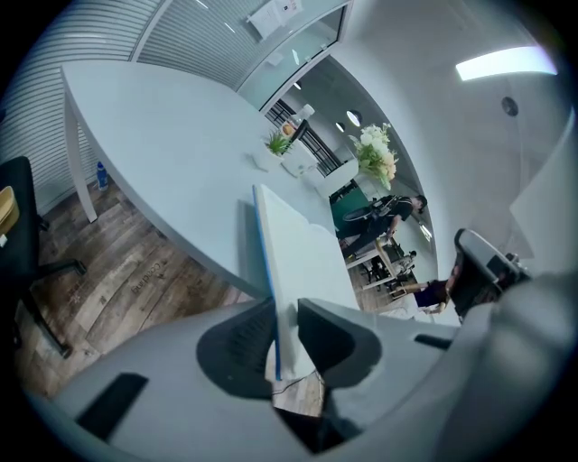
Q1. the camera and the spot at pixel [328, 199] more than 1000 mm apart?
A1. No

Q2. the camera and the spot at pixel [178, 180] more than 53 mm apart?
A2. Yes

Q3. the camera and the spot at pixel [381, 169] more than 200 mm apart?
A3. Yes

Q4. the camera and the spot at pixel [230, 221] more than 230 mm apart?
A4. No

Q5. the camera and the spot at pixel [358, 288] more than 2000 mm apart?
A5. Yes

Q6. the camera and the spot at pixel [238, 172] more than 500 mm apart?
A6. No

